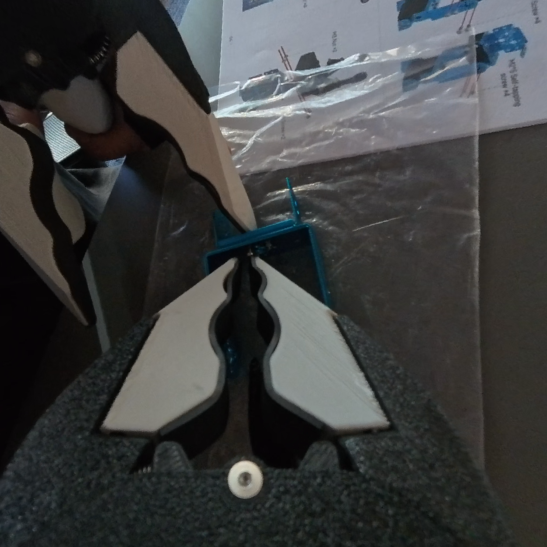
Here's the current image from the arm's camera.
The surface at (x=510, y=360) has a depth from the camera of 12.9 cm.
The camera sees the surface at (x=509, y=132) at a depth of 15.2 cm.
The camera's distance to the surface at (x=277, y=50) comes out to 20.3 cm.
